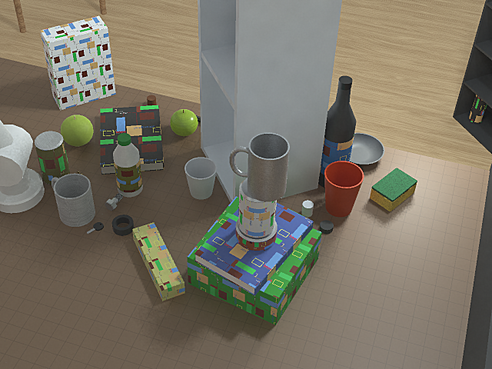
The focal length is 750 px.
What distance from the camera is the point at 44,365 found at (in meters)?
1.45

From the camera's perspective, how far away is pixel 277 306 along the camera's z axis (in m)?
1.48

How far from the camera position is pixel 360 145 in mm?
1920

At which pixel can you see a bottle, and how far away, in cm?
[127, 167], 170.8 cm

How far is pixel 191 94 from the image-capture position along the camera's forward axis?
3.09 metres

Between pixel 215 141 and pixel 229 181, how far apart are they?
0.452 ft

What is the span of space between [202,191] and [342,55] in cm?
175.0

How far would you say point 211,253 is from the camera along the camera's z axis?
1510 mm

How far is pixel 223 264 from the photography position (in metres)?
1.49

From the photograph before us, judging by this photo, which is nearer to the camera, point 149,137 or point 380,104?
point 149,137

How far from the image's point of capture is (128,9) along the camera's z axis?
139.24 inches

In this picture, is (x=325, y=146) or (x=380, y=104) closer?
(x=325, y=146)

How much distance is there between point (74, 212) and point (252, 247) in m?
0.43

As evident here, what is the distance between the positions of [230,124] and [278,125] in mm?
277

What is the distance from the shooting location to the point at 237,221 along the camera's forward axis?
1.53 metres

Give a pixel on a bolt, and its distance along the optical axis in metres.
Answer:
(113, 202), 1.729 metres

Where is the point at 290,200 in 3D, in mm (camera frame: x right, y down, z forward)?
(108, 38, 1782)

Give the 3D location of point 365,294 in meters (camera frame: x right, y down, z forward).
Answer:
(0.255, 0.235, 1.587)
